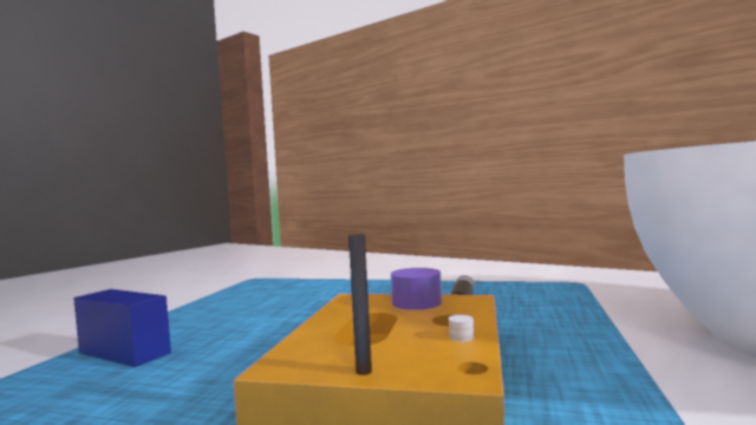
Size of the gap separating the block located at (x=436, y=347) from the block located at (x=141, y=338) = 102 mm
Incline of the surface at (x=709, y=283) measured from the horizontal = 62 degrees
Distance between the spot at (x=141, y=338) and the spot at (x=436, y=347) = 195 mm
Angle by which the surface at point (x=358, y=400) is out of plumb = 0 degrees
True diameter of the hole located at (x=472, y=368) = 14 mm
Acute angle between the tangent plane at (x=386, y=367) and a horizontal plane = 0 degrees
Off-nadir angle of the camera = 86 degrees
